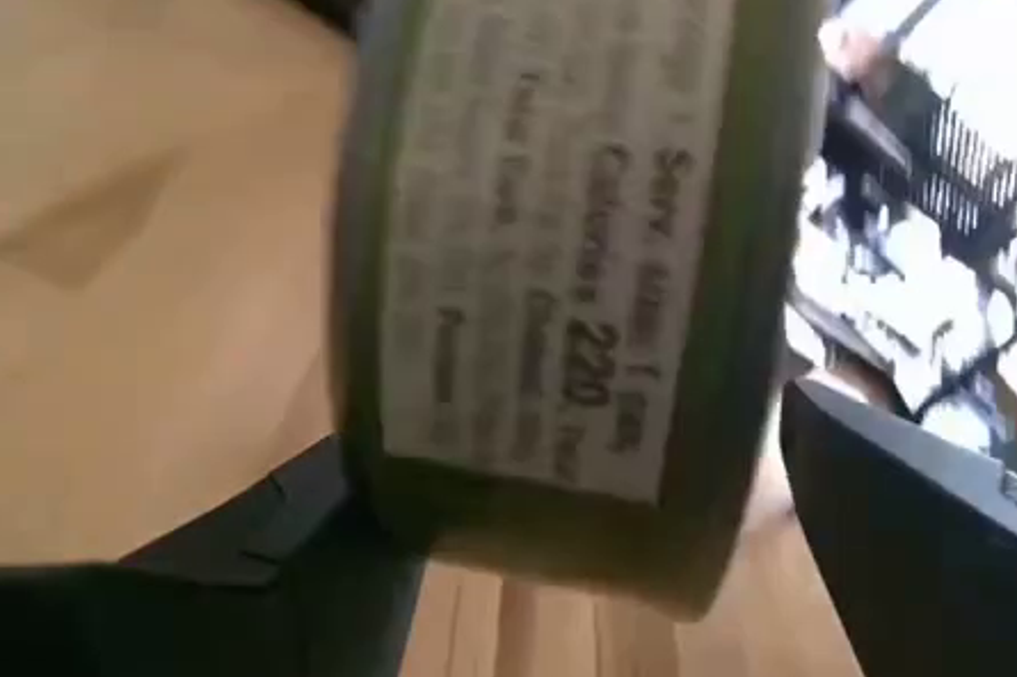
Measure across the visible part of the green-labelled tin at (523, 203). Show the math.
Physical size ≈ 3.9 cm
Endpoints: (341, 171), (791, 250)
Apparent size = √((791 - 341)² + (250 - 171)²) = 457 px
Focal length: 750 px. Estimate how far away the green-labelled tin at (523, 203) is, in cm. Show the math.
Distance from the camera = focal length · physical size / apparent size = 750 · 3.9 / 457 = 6.4 cm
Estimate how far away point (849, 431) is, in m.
0.09
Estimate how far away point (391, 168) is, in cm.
6.3
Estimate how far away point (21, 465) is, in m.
0.21
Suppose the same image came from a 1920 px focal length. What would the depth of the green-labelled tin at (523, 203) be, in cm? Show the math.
Distance from the camera = focal length · physical size / apparent size = 1920 · 3.9 / 457 = 16.4 cm
